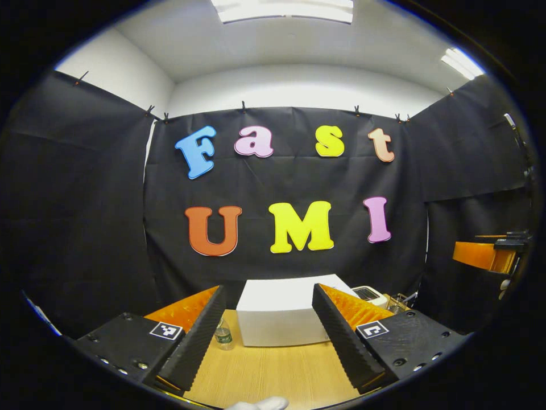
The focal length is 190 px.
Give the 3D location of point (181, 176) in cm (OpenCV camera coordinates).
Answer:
(-53.7, -19.0, 96.3)

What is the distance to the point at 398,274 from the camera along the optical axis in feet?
2.955

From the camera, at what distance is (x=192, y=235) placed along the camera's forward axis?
0.915m

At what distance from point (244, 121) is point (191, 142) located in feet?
1.201

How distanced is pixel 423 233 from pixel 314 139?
102.4 centimetres

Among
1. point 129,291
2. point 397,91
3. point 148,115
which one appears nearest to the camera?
point 129,291

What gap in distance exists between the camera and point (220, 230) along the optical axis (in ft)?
3.087

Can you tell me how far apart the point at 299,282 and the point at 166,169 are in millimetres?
1016

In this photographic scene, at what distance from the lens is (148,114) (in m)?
0.875

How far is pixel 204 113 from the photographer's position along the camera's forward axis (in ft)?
3.384

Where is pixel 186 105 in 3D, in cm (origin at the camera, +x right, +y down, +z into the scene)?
(-78.5, -103.3, 128.5)

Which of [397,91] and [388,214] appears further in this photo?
[397,91]

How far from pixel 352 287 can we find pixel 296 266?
1.349 ft

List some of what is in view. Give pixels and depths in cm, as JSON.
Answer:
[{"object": "small plastic bottle", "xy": [222, 334], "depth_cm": 44.0}]

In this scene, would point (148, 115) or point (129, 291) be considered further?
point (148, 115)

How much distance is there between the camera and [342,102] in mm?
1126

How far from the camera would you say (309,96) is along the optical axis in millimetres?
1180

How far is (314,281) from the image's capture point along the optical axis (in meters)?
0.699
